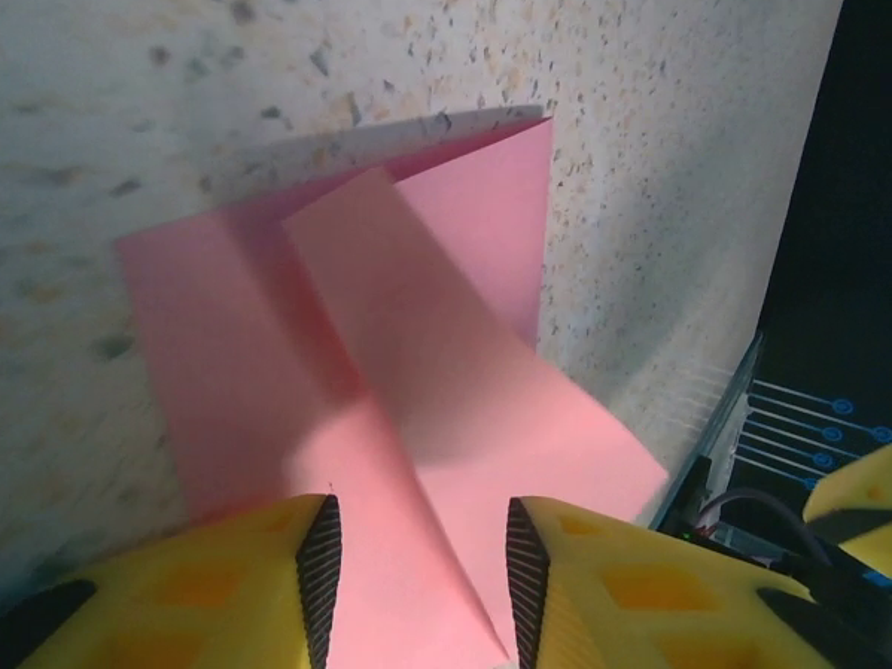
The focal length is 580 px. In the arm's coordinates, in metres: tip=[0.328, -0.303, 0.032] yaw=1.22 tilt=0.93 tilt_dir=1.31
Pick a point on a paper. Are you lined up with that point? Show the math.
Paper: pixel (386, 341)
Spot straight below the gripper: (340, 477)
Offset right in the picture ≈ 0.011 m
Offset up in the picture ≈ 0.023 m
Picture right, in the arm's axes = (cos(yaw), sin(yaw)) = (cos(1.22), sin(1.22)) = (0.344, 0.939)
Picture up, in the arm's axes = (-sin(yaw), cos(yaw)) = (-0.939, 0.344)
Move = offset right × picture right + offset up × picture up = 0.011 × (0.344, 0.939) + 0.023 × (-0.939, 0.344) = (-0.018, 0.018) m
Goal = tip + move = (0.328, -0.303) + (-0.018, 0.018) = (0.310, -0.285) m
Length of the move = √((-0.018)² + 0.018²) = 0.025 m
Lined up (within 0.02 m)? 0.025 ≥ 0.02, so no
